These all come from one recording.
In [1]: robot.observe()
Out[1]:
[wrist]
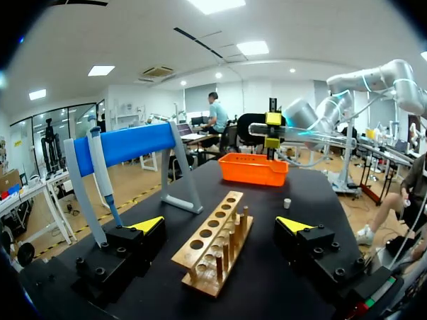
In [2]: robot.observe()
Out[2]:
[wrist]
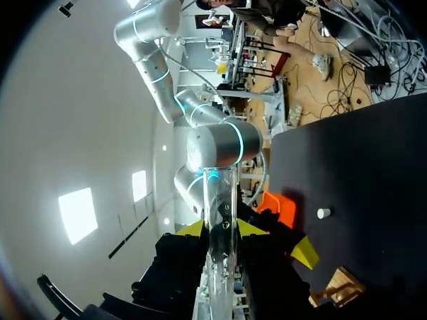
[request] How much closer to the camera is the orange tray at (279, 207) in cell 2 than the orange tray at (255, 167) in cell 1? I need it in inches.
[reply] 7.1
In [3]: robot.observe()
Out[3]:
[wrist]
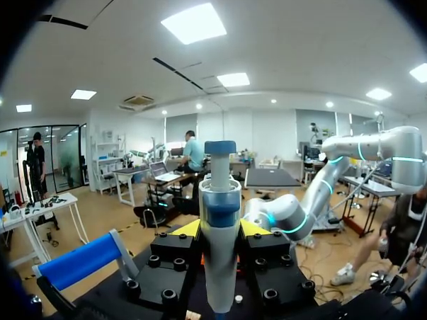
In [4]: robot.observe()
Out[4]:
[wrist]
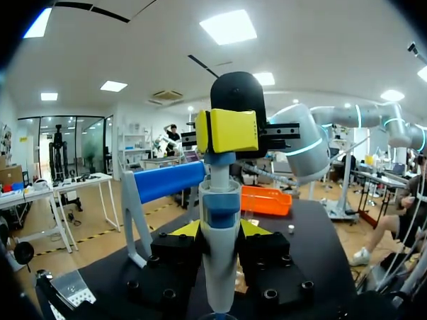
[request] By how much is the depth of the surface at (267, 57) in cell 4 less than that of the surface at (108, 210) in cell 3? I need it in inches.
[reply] 16.6
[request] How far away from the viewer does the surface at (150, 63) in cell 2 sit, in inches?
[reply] 14.9
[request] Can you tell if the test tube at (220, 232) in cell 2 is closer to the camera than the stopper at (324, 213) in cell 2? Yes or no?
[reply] yes
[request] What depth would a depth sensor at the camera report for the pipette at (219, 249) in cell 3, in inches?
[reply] 3.2
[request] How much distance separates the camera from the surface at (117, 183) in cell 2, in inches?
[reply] 86.1
